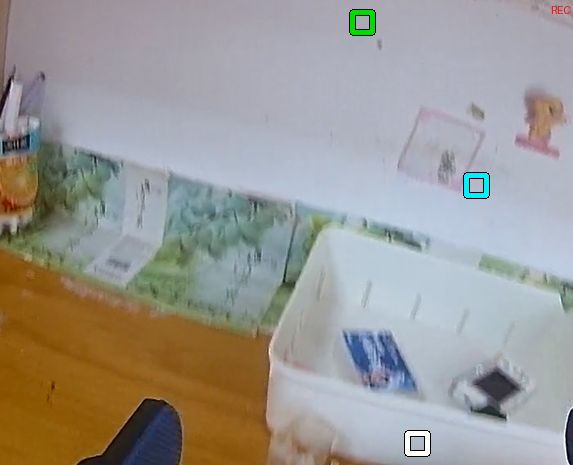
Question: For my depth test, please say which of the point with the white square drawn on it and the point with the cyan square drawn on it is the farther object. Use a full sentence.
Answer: Measured from the camera, the farther of the point with the white square drawn on it and the point with the cyan square drawn on it is the point with the cyan square drawn on it.

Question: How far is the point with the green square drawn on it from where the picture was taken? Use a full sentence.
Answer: The distance from the camera to the point with the green square drawn on it is 46.3cm.

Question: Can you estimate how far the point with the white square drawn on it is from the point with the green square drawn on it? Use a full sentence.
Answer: The direct distance between the point with the green square drawn on it and the point with the white square drawn on it works out to 38.4cm.

